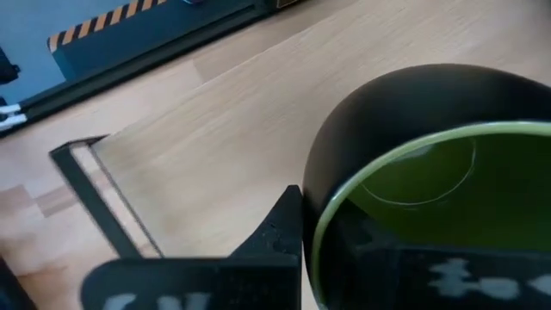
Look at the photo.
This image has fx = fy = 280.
Relative to the camera, the surface at (159, 102) sits at a depth of 12.2 inches.
Between the surface at (114, 232) and the surface at (386, 46), the lens is nearest to the surface at (114, 232).
From the viewpoint of this photo, the surface at (134, 80) is 12.0 inches away.
Of the surface at (535, 70) and the surface at (481, 81), the one sitting further away is the surface at (535, 70).
